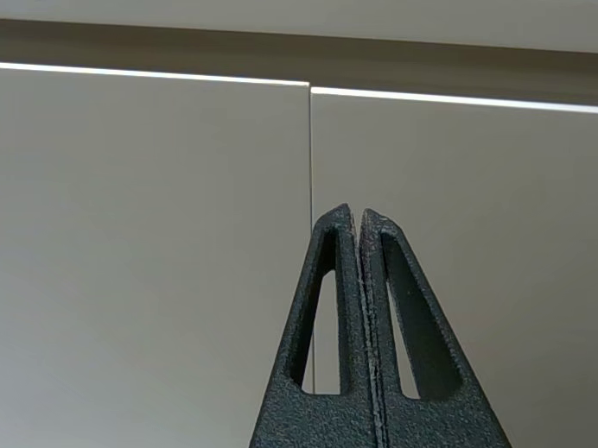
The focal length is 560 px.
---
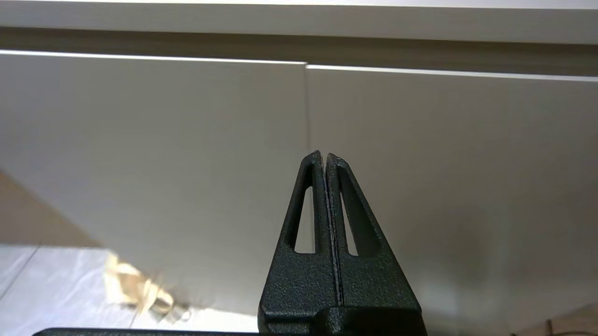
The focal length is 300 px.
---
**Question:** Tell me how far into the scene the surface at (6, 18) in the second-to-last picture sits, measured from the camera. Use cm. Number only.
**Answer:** 27.3

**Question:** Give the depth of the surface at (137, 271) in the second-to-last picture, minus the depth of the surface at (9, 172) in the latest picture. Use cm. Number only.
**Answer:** -9.0

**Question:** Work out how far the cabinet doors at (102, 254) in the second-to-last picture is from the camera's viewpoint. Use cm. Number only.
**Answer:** 38.1

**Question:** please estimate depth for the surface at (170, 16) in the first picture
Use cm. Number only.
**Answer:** 26.0

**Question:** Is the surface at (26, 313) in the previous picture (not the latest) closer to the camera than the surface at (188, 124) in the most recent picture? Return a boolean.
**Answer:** false

